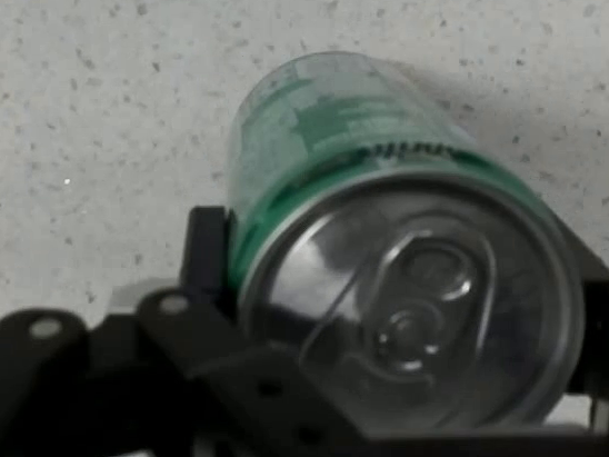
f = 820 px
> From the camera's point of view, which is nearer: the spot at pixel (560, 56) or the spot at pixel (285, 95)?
the spot at pixel (285, 95)
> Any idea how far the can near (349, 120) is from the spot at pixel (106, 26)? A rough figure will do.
10 cm
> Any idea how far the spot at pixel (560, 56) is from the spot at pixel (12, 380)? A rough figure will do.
18 cm
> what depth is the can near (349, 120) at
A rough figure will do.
15 cm
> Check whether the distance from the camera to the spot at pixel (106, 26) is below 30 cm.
yes
